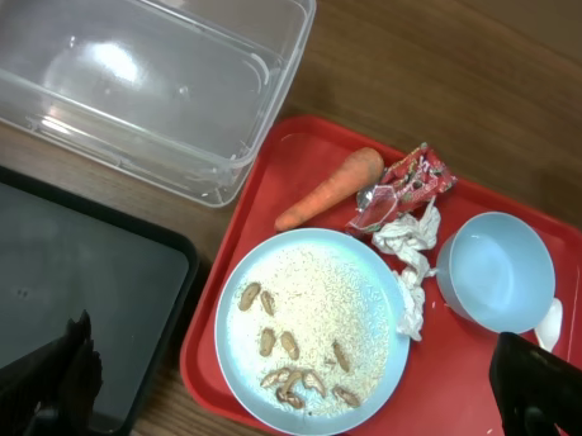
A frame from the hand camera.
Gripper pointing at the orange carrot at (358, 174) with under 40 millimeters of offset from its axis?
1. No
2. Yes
1
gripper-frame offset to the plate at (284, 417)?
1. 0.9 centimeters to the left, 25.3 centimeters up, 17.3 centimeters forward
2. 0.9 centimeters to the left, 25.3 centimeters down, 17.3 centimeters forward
2
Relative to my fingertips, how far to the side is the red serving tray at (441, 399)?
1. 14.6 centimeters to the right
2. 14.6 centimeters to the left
1
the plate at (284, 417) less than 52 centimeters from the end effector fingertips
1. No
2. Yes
2
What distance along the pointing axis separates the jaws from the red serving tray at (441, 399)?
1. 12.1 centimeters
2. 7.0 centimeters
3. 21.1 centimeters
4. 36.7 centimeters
3
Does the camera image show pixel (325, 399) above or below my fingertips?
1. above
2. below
2
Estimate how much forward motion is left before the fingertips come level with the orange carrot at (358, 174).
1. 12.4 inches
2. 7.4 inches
1
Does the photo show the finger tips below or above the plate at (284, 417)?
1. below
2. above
2
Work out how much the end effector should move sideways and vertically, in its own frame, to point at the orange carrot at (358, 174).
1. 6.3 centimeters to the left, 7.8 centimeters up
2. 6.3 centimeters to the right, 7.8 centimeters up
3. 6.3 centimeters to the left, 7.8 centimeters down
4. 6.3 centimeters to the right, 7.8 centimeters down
4
